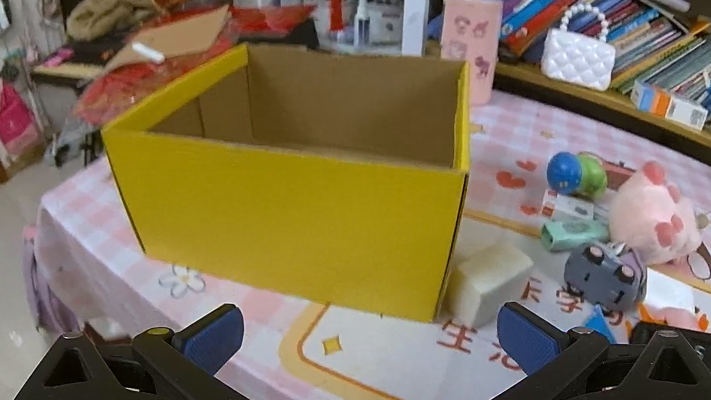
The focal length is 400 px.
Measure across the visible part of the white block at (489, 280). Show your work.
Actual size ≈ 6.3 cm
Endpoints: (451, 314), (522, 252)
Size in pixels = √((522 - 451)² + (314 - 252)²) = 94 px
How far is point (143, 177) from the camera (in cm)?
23.6
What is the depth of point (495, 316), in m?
0.253
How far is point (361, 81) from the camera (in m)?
0.388
